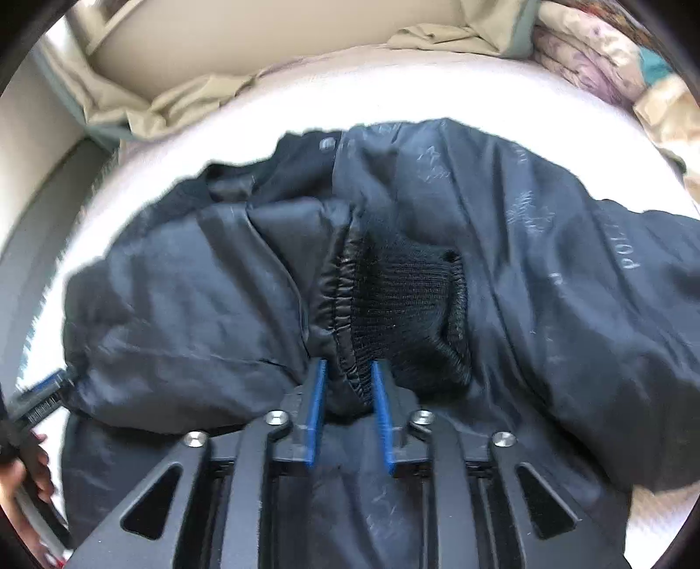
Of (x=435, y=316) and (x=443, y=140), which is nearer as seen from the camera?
(x=435, y=316)

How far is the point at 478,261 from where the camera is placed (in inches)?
4.04

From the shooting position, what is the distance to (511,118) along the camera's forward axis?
0.188 meters

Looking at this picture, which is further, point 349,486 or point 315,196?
point 315,196

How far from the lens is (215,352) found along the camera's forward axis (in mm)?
124

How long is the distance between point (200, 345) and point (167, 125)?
0.709 metres

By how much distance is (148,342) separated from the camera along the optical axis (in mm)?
122

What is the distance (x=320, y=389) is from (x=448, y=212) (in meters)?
0.099

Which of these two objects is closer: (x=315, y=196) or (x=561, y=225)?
(x=561, y=225)

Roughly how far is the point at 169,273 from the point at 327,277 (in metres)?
0.104

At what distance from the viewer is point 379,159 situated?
0.153m

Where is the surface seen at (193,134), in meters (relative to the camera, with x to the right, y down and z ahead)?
(-0.315, -0.339, 0.411)

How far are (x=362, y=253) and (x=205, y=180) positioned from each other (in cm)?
22.3

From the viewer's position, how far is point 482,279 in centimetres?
9.9

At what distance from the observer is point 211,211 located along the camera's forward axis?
0.147 meters

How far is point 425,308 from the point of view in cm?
10.7

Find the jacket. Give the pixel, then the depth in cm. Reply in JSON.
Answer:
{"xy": [547, 263], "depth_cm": 8.2}

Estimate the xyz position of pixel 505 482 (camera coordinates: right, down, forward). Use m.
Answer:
(0.039, 0.045, 0.046)
